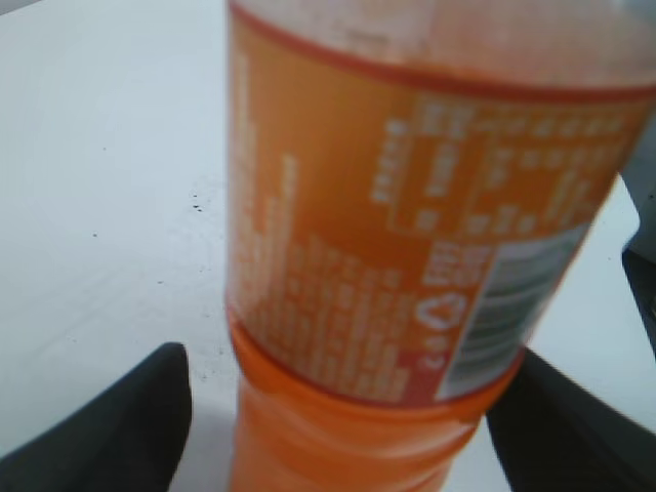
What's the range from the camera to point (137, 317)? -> The depth is 220 mm.
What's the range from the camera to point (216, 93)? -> The depth is 390 mm.
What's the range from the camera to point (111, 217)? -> The depth is 267 mm.
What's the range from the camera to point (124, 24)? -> The depth is 475 mm.
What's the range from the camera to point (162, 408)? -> The depth is 102 mm.
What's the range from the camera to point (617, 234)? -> The depth is 316 mm.
